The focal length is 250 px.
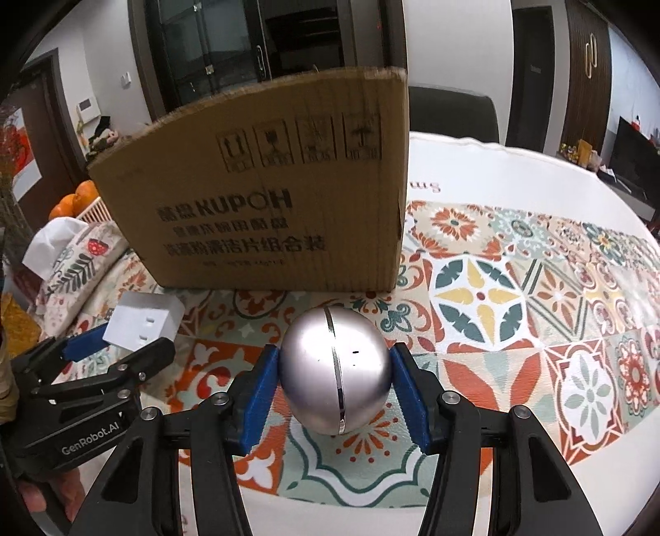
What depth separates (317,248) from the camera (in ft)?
0.524

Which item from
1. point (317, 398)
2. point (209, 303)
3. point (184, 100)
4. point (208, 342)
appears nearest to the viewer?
point (317, 398)

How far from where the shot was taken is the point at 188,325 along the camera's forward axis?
189mm

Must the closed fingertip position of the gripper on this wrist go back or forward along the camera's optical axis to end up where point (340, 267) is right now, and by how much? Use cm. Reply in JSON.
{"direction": "forward", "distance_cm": 4.3}

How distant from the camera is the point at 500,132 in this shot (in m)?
0.996

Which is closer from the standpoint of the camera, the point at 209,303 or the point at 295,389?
the point at 295,389

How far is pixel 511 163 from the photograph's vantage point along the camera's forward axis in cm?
35.7

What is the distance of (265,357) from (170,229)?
0.410 feet

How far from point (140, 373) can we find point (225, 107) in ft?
0.472

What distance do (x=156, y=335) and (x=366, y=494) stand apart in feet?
0.513

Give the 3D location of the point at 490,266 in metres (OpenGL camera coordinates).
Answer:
(0.141, 0.016, -0.198)

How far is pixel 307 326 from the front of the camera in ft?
0.358

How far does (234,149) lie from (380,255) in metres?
0.106

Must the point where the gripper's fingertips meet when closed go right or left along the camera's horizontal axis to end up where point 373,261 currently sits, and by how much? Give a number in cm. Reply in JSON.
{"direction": "right", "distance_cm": 2.5}

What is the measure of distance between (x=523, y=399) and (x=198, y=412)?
0.592 ft

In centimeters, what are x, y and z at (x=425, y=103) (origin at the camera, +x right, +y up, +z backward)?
(24.6, 48.8, -52.8)

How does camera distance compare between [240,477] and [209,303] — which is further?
[209,303]

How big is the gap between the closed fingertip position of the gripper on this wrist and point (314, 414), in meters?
0.040

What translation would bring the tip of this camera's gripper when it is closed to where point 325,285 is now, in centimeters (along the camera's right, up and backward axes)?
(-0.8, 3.6, -6.0)

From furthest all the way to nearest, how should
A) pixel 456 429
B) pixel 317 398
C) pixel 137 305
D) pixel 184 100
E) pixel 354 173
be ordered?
1. pixel 184 100
2. pixel 137 305
3. pixel 354 173
4. pixel 317 398
5. pixel 456 429

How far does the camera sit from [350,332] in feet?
0.344

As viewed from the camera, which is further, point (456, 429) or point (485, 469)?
point (485, 469)

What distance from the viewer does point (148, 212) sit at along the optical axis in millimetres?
142

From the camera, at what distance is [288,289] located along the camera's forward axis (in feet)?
0.652

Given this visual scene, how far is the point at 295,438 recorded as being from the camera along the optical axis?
0.129m

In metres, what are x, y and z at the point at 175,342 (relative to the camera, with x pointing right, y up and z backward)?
(-0.133, -0.048, -0.179)

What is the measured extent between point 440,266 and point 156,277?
0.265 m
